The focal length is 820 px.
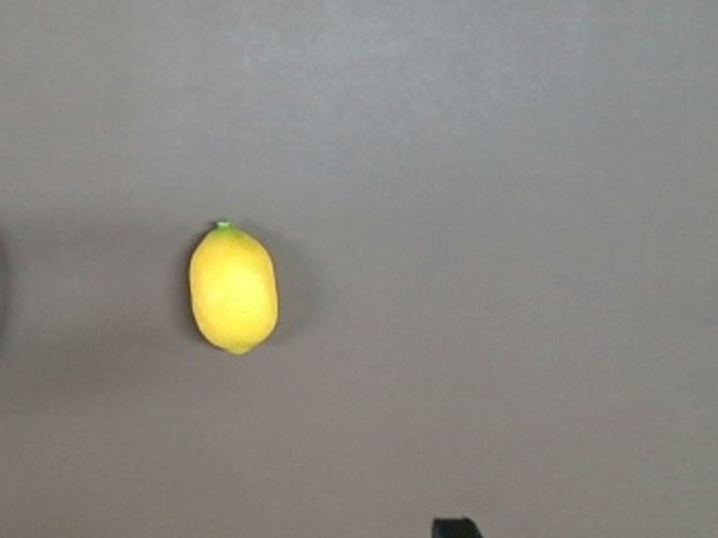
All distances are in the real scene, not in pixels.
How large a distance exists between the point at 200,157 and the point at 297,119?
76 millimetres

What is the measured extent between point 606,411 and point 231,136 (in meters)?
0.355

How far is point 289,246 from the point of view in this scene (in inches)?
23.79

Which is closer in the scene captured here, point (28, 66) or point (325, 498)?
point (28, 66)

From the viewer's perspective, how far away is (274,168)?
593 mm

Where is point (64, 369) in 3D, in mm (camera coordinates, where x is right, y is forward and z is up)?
(-219, 592, -76)

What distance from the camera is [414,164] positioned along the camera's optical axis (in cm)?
60.9

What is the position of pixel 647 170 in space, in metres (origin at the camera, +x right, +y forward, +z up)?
(0.211, 0.638, 0.074)

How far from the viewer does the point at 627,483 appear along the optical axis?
67.5 centimetres

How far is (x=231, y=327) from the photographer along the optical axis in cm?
54.4

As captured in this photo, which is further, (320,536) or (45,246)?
(320,536)

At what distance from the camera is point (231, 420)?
0.618 m

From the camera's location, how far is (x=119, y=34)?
0.560 m

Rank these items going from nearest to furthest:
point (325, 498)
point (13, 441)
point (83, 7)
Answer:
point (83, 7) → point (13, 441) → point (325, 498)

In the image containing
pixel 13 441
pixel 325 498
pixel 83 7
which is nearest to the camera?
pixel 83 7

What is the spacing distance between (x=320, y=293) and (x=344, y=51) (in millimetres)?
177

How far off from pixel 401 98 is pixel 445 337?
0.596 ft

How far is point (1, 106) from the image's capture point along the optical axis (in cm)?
55.5

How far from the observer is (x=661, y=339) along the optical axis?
0.661 meters

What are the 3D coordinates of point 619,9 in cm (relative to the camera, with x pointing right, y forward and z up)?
(18.7, 61.5, 18.9)

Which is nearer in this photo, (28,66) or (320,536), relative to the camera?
(28,66)

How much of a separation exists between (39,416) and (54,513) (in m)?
0.078

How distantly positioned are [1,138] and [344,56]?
0.255 metres
